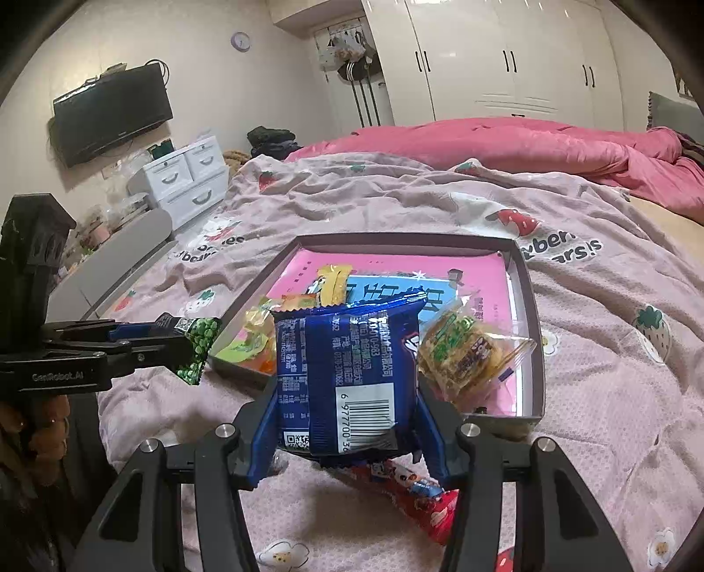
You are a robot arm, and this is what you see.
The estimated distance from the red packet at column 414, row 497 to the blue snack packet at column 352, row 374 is 4 inches.
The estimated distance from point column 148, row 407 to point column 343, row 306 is 11 inches.
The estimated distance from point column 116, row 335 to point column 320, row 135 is 131 inches.
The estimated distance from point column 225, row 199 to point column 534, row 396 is 33 inches.
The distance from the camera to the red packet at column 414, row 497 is 5 inches.
